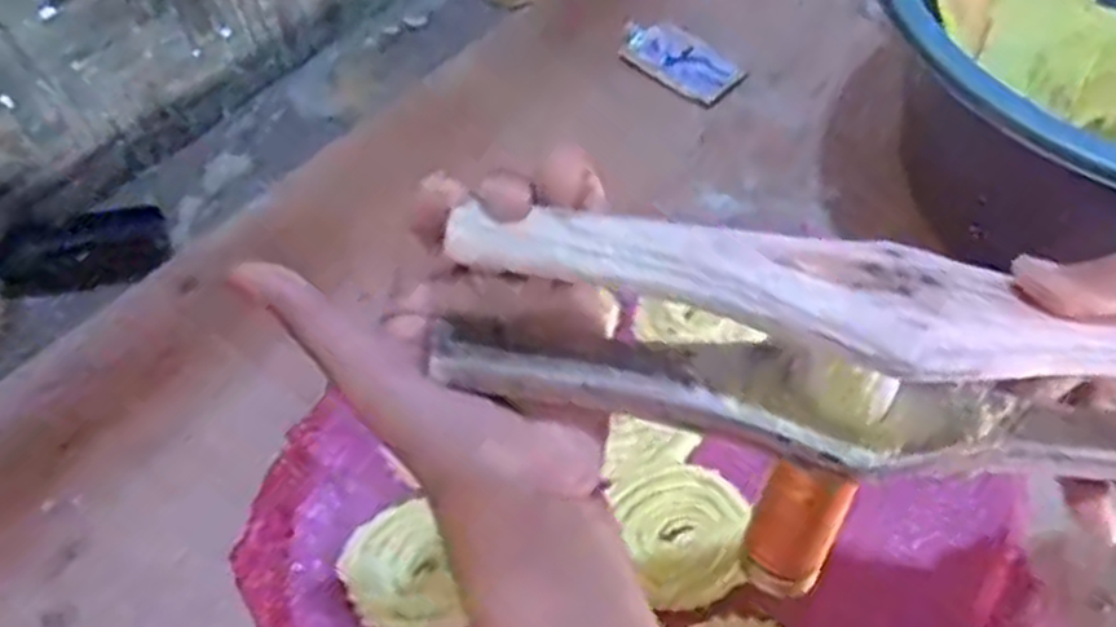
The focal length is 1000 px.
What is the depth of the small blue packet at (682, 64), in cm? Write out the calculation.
Edge pixels: (625, 26), (732, 90)
Real span ~ 9.4 cm
Span in pixels = sqrt((732 - 625)**2 + (90 - 26)**2) = 125 px
Distance = focal length * real span / span in pixels = 1000 * 9.4 / 125 = 75.2 cm
